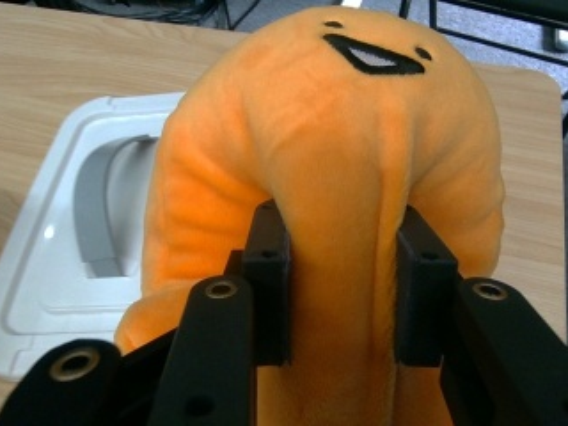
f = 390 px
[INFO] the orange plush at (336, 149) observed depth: 8 centimetres
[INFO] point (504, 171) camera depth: 28 centimetres
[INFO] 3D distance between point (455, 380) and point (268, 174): 6 centimetres
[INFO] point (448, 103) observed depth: 9 centimetres
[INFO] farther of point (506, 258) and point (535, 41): point (535, 41)
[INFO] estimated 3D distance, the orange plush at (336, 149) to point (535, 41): 151 centimetres
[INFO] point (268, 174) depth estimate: 9 centimetres
